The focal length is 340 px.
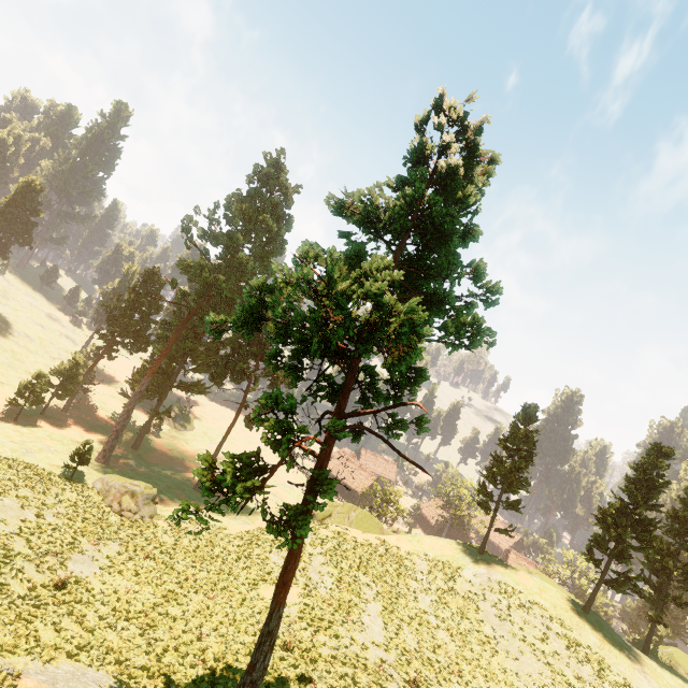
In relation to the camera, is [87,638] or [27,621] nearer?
[27,621]

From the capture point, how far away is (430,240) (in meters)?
12.9

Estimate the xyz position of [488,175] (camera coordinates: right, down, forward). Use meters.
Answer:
(5.67, -6.60, 13.50)

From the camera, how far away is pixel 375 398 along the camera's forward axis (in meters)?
12.5

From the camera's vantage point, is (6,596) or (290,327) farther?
(6,596)

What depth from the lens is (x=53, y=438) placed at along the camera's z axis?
3953 centimetres

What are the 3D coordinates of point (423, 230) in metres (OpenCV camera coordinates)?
(3.22, -4.62, 14.02)

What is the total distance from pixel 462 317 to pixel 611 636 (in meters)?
36.0

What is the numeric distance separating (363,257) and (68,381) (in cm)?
4904

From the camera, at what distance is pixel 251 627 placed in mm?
19062

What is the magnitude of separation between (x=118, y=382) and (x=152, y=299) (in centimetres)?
3760

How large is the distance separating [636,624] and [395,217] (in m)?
85.5

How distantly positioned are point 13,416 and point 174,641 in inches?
1549

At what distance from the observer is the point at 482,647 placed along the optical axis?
2484cm

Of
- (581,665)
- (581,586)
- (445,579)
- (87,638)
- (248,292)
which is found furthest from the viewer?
(581,586)

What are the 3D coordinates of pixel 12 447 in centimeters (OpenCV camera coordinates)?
(-2895, 906, 3003)

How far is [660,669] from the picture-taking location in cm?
2923

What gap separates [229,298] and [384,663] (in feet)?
124

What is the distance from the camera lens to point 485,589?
30.0m

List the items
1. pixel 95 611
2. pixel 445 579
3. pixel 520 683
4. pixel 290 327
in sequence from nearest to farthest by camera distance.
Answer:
1. pixel 290 327
2. pixel 95 611
3. pixel 520 683
4. pixel 445 579

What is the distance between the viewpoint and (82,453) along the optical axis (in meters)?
30.7

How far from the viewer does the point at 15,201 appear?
6175 centimetres

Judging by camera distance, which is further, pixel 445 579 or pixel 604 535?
pixel 604 535
